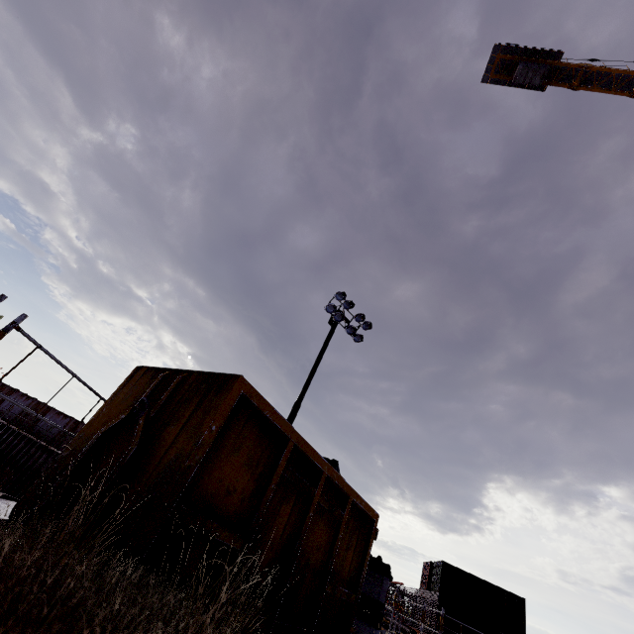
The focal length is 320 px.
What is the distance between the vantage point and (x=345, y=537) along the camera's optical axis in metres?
4.13

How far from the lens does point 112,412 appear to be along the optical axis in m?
3.29

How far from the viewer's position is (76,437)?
3.27 m

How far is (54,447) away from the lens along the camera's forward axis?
76.8 ft

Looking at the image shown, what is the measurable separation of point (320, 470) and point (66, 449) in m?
2.65

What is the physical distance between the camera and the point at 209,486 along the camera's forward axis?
2.53 m

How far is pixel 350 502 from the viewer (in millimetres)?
4156

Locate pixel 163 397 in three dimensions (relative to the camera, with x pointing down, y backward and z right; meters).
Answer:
(0.76, -2.96, -1.43)

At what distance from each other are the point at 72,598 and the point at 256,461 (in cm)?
170

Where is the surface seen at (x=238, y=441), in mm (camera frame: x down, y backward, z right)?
(1090, -2779, -690)

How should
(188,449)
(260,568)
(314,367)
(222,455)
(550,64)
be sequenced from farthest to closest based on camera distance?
(550,64)
(314,367)
(260,568)
(222,455)
(188,449)

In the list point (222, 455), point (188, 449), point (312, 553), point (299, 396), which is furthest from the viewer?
point (299, 396)

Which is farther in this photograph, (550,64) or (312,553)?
(550,64)

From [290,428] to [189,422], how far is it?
3.42ft

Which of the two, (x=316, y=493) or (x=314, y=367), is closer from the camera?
(x=316, y=493)

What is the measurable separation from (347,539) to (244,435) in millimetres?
2515

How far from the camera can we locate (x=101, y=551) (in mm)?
2080

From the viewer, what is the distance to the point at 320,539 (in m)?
3.69

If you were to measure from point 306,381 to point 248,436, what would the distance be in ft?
38.7

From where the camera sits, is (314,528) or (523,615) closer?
(314,528)

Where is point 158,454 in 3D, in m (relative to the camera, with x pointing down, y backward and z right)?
(1.08, -2.50, -1.25)

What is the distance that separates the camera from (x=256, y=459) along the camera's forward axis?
2939mm

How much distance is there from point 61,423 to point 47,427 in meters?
1.02
